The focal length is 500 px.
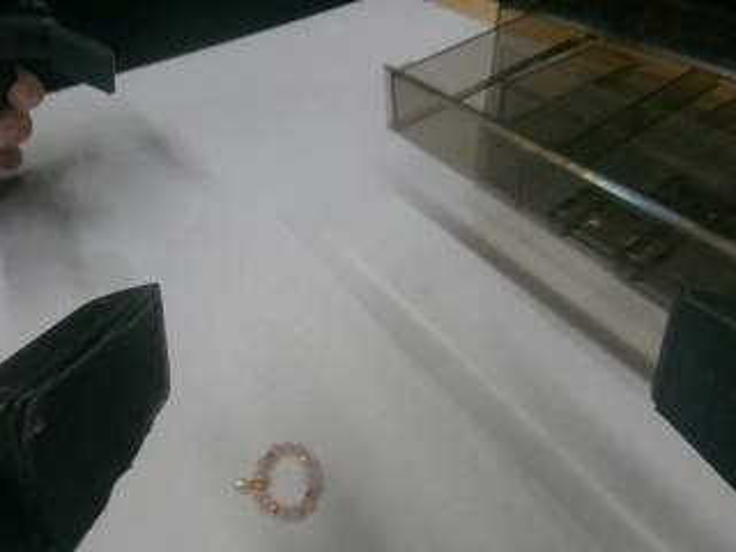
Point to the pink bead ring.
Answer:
[288,479]

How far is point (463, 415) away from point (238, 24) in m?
0.486

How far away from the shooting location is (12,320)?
251mm

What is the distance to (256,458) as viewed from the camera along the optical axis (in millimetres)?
194

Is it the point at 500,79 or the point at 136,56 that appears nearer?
the point at 500,79

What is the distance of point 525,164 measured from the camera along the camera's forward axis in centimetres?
17.0

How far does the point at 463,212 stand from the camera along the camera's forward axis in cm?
29.1

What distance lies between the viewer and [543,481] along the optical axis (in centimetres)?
18.4

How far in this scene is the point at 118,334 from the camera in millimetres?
70

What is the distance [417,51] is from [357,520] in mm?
402

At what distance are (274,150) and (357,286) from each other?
0.145m

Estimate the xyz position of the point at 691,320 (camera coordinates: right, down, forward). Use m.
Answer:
(0.052, 0.007, 0.081)

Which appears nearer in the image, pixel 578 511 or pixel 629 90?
pixel 578 511

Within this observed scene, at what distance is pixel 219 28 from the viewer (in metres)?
0.516

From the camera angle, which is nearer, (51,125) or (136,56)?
(51,125)

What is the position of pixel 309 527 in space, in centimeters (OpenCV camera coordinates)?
(-2.1, 8.9, 17.6)

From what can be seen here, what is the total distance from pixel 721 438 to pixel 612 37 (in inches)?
7.15

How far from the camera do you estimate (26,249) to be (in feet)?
0.946
